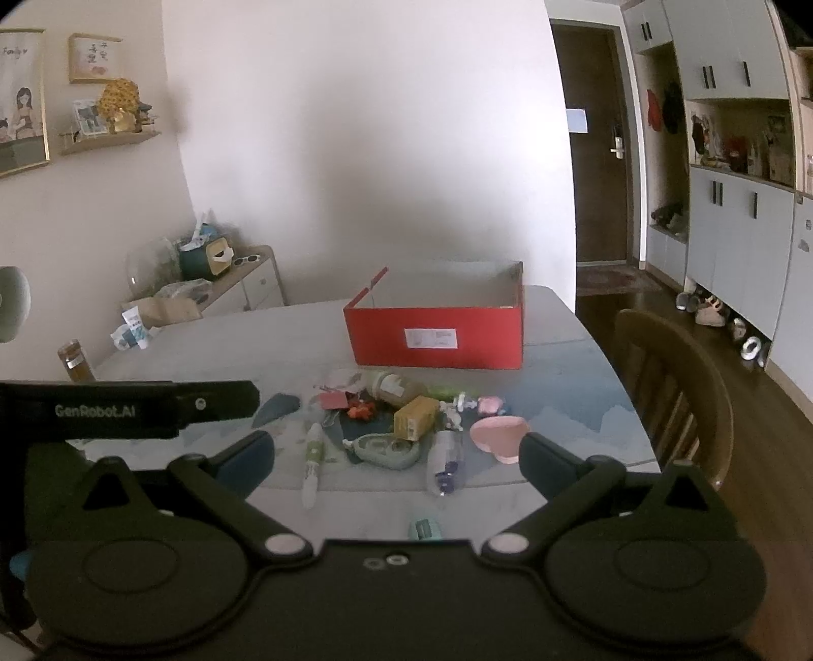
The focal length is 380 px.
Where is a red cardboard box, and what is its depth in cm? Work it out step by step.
Pixel: (441, 313)
Endpoints: (345, 315), (523, 315)
Span in the image = 523 - 345 = 178 px
Real span ~ 26.5 cm
Depth = focal length * real span / span in the image = 380 * 26.5 / 178 = 56.6 cm
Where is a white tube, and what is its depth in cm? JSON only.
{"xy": [133, 320], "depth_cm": 85.5}
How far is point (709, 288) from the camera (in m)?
1.760
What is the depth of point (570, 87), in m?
2.145
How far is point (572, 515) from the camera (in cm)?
6.9
